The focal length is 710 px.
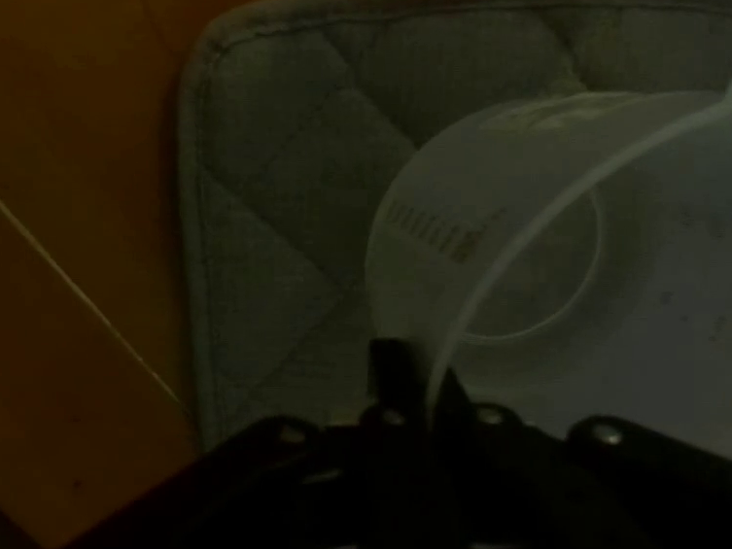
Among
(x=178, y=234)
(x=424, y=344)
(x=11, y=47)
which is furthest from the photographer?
(x=178, y=234)

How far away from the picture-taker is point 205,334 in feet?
0.842

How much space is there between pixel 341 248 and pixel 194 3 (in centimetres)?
9.5

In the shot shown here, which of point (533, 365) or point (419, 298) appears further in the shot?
point (533, 365)

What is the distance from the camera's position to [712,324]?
232 mm

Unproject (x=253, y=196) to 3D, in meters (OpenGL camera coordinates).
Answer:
(-0.039, 0.027, -0.244)

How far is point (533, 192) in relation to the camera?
14.8 centimetres

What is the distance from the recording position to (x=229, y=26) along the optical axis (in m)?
0.225

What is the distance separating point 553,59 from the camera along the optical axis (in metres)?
0.253

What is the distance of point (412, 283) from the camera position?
0.177 m

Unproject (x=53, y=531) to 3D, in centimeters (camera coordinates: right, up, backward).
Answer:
(-12.9, -10.6, -27.9)

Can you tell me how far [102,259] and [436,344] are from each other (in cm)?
14.6

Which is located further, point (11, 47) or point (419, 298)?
point (11, 47)

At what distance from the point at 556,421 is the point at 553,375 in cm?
2.1

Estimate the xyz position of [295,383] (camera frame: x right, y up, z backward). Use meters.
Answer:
(-0.028, -0.042, -0.273)

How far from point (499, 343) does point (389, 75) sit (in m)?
0.109

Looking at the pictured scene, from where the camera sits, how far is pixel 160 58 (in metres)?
0.226

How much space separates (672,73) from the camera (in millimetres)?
263

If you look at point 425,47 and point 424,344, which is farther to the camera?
point 425,47

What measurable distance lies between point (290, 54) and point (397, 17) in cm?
3.7

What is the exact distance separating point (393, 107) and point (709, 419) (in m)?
0.138

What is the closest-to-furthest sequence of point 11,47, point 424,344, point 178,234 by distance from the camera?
point 424,344 < point 11,47 < point 178,234

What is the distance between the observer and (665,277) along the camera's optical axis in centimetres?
24.4
